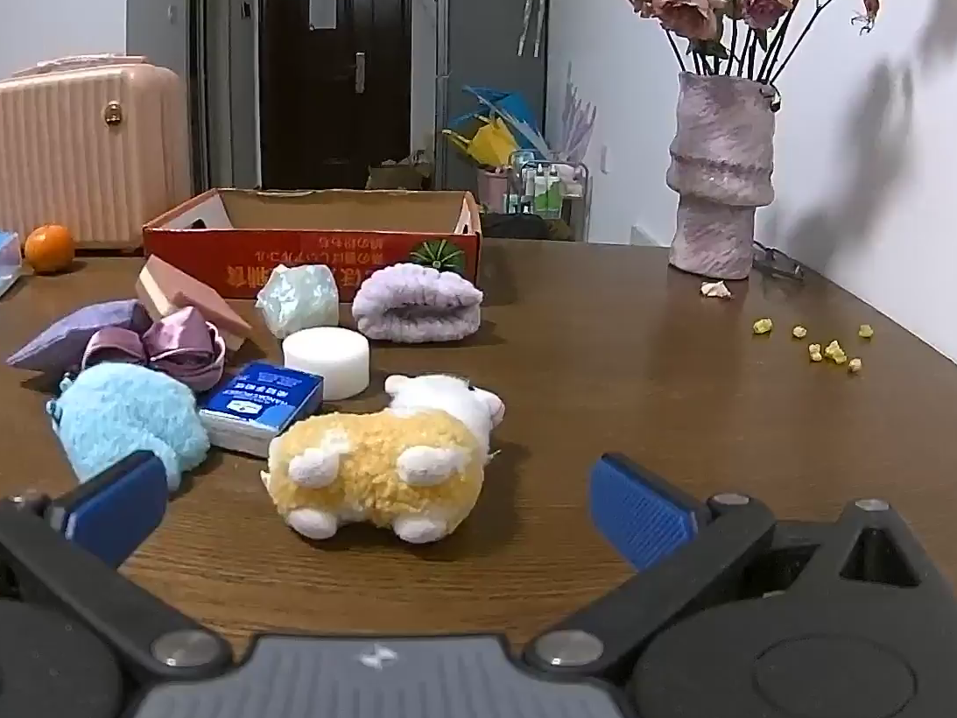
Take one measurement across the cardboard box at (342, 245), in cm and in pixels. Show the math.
Real size: about 32.5 cm
Edge pixels: (143, 244), (479, 246)
Size in pixels = sqrt((479 - 143)^2 + (246 - 244)^2) = 336 px
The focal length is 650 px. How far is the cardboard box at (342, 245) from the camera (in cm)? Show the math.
Depth = focal length * real size / size in pixels = 650 * 32.5 / 336 = 62.9 cm
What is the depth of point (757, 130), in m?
0.637
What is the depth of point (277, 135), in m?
5.031
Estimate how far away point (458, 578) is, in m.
0.277
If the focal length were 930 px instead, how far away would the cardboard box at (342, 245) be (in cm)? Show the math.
Depth = focal length * real size / size in pixels = 930 * 32.5 / 336 = 90.0 cm
